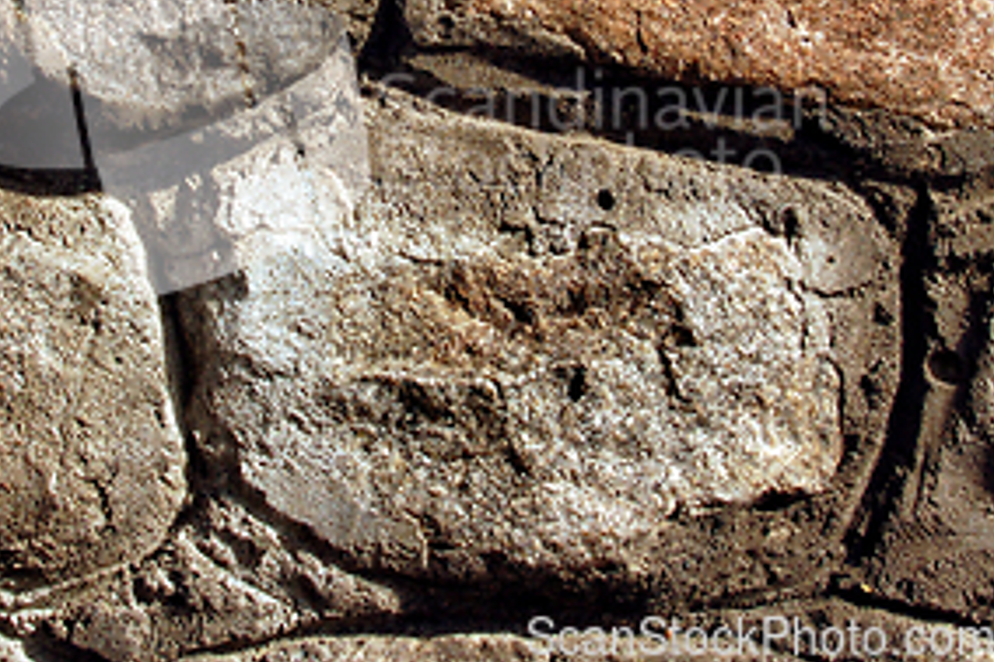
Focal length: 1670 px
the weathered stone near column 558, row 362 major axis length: 11.7 inches.
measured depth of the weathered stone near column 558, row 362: 27.6 inches.
